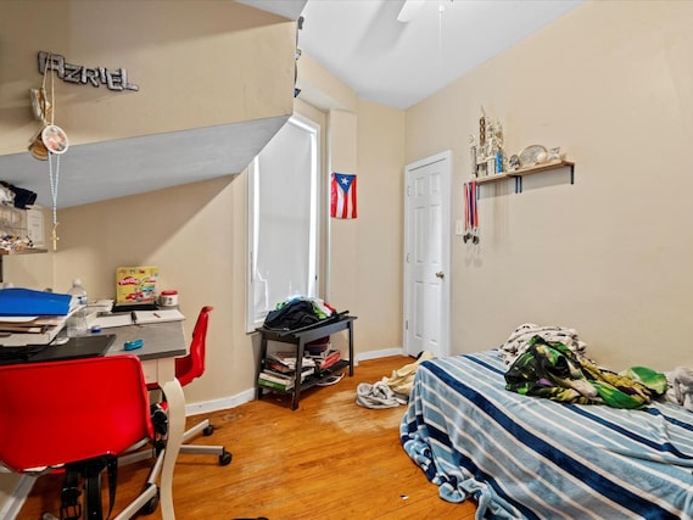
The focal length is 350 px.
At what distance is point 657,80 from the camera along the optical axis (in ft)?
6.23

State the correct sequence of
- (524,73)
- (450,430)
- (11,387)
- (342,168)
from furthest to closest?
(342,168) → (524,73) → (450,430) → (11,387)

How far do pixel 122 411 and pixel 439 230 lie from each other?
301 cm

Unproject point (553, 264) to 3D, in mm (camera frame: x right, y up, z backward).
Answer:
(1482, -35, -2461)

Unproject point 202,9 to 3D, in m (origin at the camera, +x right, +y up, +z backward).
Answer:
(-0.57, 1.01, -1.44)

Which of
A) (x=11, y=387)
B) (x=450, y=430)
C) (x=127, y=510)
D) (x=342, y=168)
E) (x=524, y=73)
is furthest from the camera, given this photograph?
(x=342, y=168)

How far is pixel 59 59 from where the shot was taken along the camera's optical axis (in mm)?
1219

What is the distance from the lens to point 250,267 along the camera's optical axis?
2.84 metres

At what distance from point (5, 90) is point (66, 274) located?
1.38m

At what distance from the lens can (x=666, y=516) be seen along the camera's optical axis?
1.09 meters

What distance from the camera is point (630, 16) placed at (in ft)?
6.58

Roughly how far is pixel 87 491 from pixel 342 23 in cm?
291

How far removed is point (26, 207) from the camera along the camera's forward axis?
164 cm

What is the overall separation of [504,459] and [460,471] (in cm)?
31

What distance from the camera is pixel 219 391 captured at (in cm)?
269

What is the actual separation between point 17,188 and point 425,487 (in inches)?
91.7

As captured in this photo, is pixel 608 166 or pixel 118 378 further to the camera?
pixel 608 166

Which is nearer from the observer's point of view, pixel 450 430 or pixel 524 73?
pixel 450 430

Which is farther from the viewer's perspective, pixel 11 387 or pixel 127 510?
pixel 127 510

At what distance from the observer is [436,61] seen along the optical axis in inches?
119

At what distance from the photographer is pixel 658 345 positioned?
1.91m

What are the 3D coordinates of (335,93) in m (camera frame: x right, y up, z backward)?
(-0.10, 1.56, -3.31)

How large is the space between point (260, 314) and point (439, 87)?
109 inches
